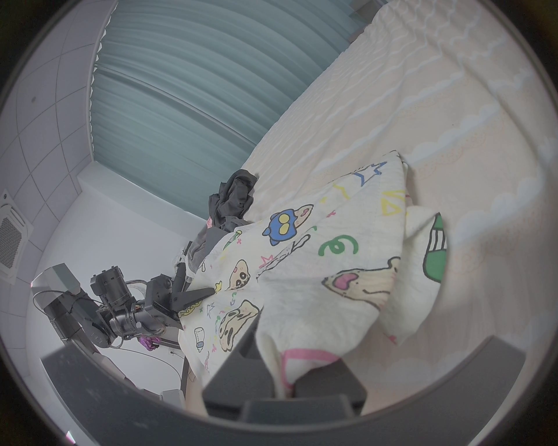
Relative to the camera, is the spot at 169,183 nearer than the spot at 236,286? Return a boolean.
=> false
I need to know: is the spot at 247,118 over 9 ft from the camera? Return a boolean.
=> false
Could you estimate how far the spot at 150,228 is from the camera, in feet? Roughly is fine.
=> 6
distance camera the spot at 232,114
I need it in feet. Roughly is fine.
=> 4
In terms of distance from the camera, does the spot at 237,186 exceed the spot at 171,201? Return a boolean.
=> false
